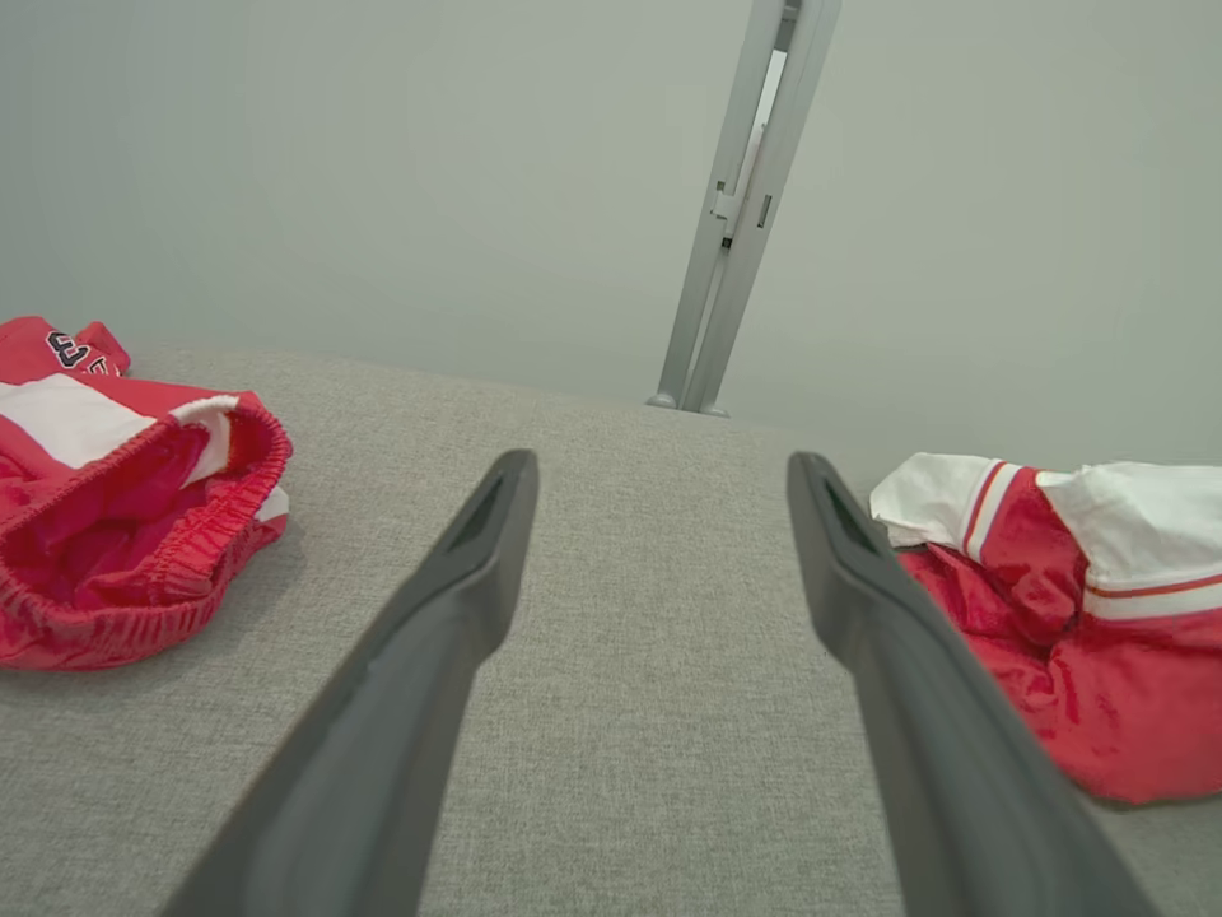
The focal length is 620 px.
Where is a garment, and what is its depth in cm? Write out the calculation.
Location: (1155, 590)
Edge pixels: (1117, 798), (1129, 464)
Size in the image = √((1129 - 1117)² + (798 - 464)²) = 334 px
Actual size ≈ 14.2 cm
Depth = focal length × actual size / size in the image = 620 × 14.2 / 334 = 26.4 cm
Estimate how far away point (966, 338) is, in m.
0.796
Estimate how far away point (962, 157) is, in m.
0.686
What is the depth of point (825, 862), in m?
0.204
